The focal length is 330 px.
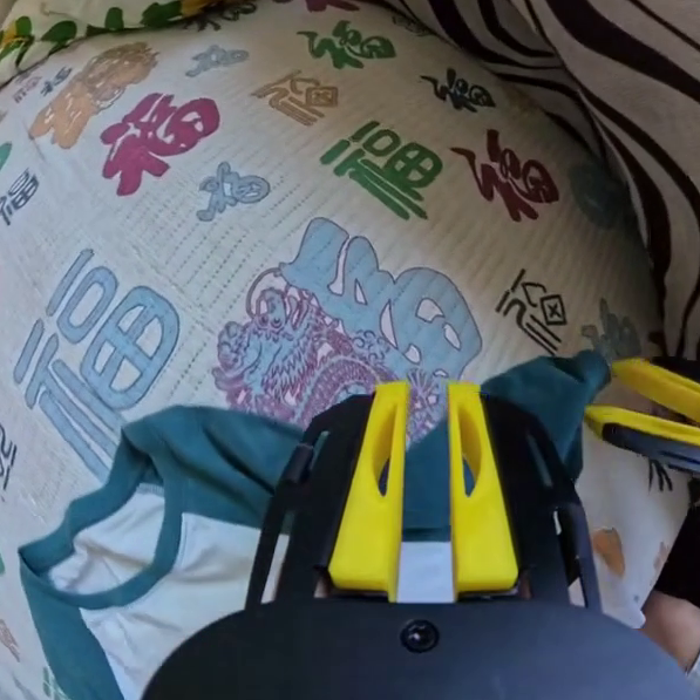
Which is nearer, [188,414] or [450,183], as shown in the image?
[188,414]

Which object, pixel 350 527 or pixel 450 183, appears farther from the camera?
pixel 450 183

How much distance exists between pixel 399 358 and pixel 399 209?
6.92 inches

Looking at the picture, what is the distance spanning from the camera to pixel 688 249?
0.696 feet

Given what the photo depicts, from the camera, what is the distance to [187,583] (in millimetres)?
254

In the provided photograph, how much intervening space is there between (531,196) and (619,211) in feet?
0.698

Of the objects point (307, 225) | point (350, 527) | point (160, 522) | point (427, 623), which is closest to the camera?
point (427, 623)

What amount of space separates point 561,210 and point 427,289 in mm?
274

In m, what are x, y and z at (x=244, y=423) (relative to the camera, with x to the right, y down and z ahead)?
(-0.098, 0.065, 0.294)

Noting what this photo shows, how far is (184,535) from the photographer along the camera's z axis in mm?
264

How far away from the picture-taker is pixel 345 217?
35.2 centimetres

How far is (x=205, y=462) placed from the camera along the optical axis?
10.94 inches

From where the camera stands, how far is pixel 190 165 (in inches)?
13.47

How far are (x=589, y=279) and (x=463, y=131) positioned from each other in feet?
0.940

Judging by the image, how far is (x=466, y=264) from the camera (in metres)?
0.362

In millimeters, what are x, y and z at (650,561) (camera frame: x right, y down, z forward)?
(475, 351, 312)

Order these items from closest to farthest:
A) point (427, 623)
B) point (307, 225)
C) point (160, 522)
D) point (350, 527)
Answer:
point (427, 623)
point (350, 527)
point (160, 522)
point (307, 225)

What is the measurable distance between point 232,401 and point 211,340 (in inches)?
2.43

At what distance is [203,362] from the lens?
12.11 inches

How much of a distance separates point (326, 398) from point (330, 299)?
9.7cm

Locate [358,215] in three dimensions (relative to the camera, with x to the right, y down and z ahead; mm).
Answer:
(4, -149, 354)

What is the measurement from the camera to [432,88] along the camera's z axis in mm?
415

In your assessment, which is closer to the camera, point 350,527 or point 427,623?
point 427,623
